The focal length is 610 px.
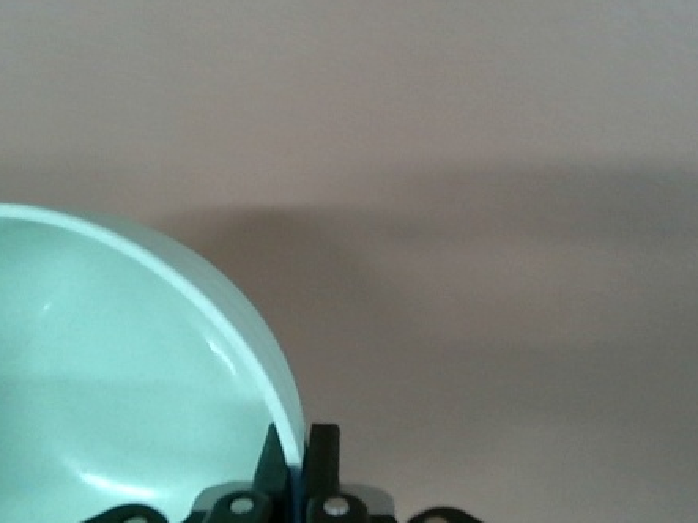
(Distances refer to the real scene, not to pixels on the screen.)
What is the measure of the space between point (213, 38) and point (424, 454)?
18.5 centimetres

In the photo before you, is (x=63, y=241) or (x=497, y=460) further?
(x=497, y=460)

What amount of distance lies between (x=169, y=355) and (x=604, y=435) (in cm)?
18.0

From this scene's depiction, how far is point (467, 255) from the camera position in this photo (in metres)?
0.234

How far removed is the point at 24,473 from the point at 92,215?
102 mm

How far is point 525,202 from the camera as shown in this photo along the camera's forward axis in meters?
0.228

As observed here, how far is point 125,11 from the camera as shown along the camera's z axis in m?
0.211

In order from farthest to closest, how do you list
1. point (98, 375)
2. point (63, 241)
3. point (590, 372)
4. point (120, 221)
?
point (590, 372) → point (98, 375) → point (63, 241) → point (120, 221)

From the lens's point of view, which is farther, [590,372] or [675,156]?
[590,372]

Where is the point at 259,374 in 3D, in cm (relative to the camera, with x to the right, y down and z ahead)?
(-2.0, 2.5, 13.7)

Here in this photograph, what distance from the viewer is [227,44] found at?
0.700 feet

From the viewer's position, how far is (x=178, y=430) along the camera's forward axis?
0.660 feet

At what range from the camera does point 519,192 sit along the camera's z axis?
8.94 inches

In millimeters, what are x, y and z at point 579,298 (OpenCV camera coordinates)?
(90, 14, 239)

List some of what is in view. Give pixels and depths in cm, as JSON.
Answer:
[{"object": "green bowl", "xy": [46, 396], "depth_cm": 19.3}]

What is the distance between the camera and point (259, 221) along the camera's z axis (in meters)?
0.232

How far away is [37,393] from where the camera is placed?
0.628 feet

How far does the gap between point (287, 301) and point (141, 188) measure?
71 millimetres
